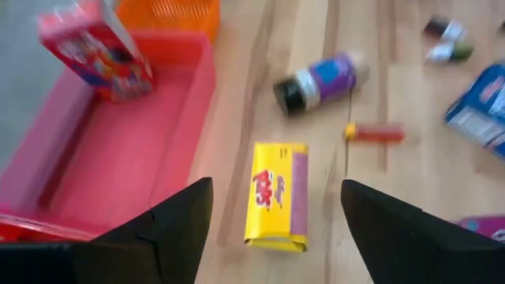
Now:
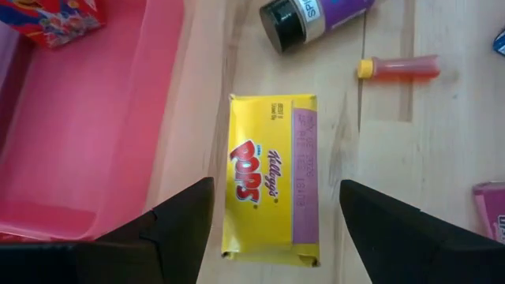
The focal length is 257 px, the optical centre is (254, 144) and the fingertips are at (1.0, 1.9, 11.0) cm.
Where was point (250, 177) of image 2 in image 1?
[265, 191]
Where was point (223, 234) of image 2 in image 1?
[246, 228]
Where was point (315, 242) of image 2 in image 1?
[304, 234]
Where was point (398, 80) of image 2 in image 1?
[375, 141]
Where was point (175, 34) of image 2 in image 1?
[208, 99]
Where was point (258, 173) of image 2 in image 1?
[270, 189]
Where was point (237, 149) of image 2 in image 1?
[258, 174]
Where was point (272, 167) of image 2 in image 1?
[279, 185]
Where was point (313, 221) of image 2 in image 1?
[304, 222]
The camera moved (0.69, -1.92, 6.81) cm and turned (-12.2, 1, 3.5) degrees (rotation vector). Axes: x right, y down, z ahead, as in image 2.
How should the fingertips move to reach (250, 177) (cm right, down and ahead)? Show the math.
Same point in image 1: (265, 191)
Lens distortion: small
Corrected for the turn = (265, 191) rotated by (12.2, -1, -3.5) degrees = (262, 135)
Parallax in y = 135 − 177 = -42 px
Pixels from centre = 135 − 144 = -9 px
Depth = (focal length × move down − pixels from centre × move ahead) / parallax = (257 × (-1.92) − (-9) × 6.81) / (-42) = (-493.44 − (-61.29)) / (-42) = -432.15 / (-42) = 10.3 cm
Right of the camera = (x − centre x) × depth / focal length = (250 − 254) × 10.3 / 257 = -0.2 cm
Down from the camera = (y − centre y) × depth / focal length = (177 − 144) × 10.3 / 257 = 1.3 cm
From the fingertips = (right, down, depth) − fingertips = (-0.2, 1.3, 10.3) − (1.0, 1.9, 11.0) = (-1.2, -0.6, -0.7) cm
Is that point where the fingertips would close? yes
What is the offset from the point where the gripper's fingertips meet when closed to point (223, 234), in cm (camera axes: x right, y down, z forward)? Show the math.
Same point in image 1: (246, 228)
Lens distortion: small
Corrected for the turn = (246, 228) rotated by (12.2, -1, -3.5) degrees = (245, 171)
Parallax in y = 171 − 234 = -63 px
Pixels from centre = 171 − 144 = 27 px
Depth = (focal length × move down − pixels from centre × move ahead) / parallax = (257 × (-1.92) − 27 × 6.81) / (-63) = (-493.44 − 183.87) / (-63) = -677.31 / (-63) = 10.8 cm
Right of the camera = (x − centre x) × depth / focal length = (223 − 254) × 10.8 / 257 = -1.3 cm
Down from the camera = (y − centre y) × depth / focal length = (234 − 144) × 10.8 / 257 = 3.8 cm
From the fingertips = (right, down, depth) − fingertips = (-1.3, 3.8, 10.8) − (1.0, 1.9, 11.0) = (-2.3, 1.9, -0.2) cm
Is that point where the fingertips would close? maybe
